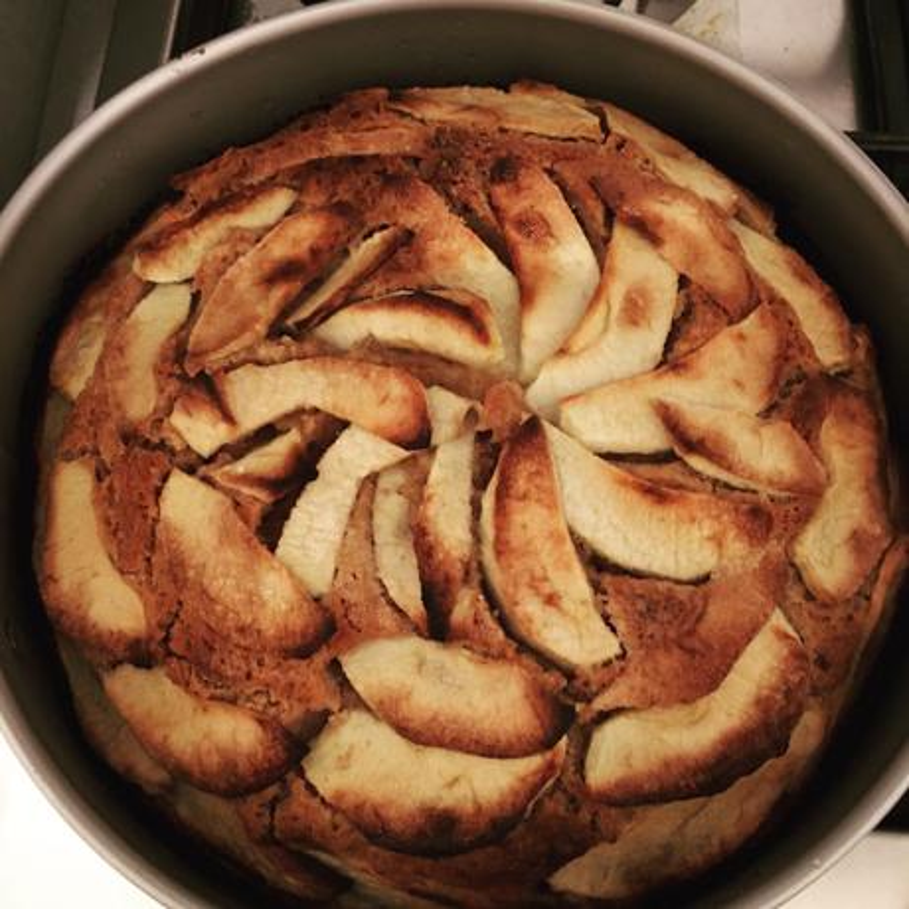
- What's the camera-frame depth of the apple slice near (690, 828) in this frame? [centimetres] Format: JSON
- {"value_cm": 43.8}
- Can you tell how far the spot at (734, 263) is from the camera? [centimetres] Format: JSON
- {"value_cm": 45.9}
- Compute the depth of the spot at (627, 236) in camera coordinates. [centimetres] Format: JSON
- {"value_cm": 45.7}
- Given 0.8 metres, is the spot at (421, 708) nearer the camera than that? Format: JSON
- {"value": true}
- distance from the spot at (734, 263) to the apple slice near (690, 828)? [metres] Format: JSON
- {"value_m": 0.138}
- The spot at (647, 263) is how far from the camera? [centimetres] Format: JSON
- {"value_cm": 45.3}
